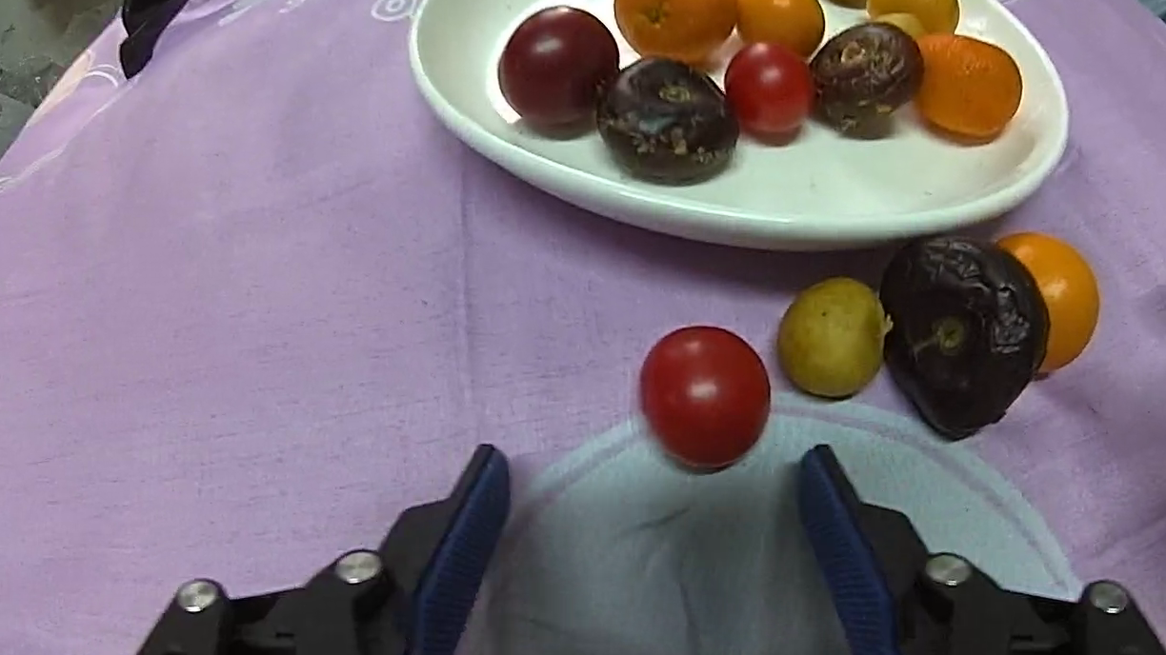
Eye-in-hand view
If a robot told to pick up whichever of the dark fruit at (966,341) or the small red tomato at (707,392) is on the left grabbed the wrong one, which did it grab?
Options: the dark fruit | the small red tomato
the dark fruit
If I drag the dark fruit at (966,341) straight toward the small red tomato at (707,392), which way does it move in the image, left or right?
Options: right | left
left
